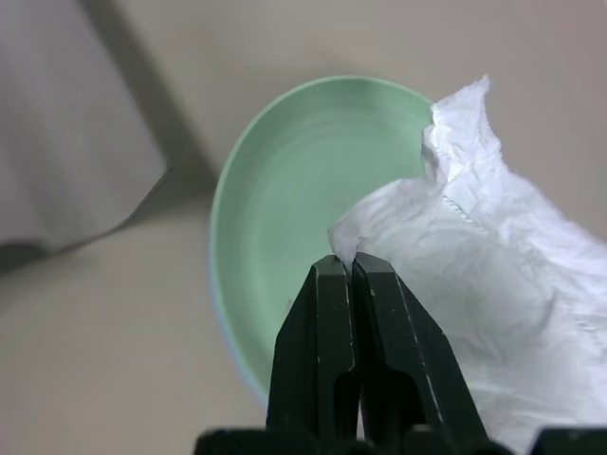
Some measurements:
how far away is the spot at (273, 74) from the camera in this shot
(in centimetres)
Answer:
Maybe 22.6 centimetres.
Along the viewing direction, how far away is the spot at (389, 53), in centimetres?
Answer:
The spot at (389, 53) sits about 28.0 centimetres away.
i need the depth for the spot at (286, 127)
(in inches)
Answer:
8.1 inches.
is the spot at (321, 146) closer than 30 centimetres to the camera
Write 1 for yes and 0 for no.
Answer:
1
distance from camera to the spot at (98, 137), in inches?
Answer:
Estimated at 6.9 inches.
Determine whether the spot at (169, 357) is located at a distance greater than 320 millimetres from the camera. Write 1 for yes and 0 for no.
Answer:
0
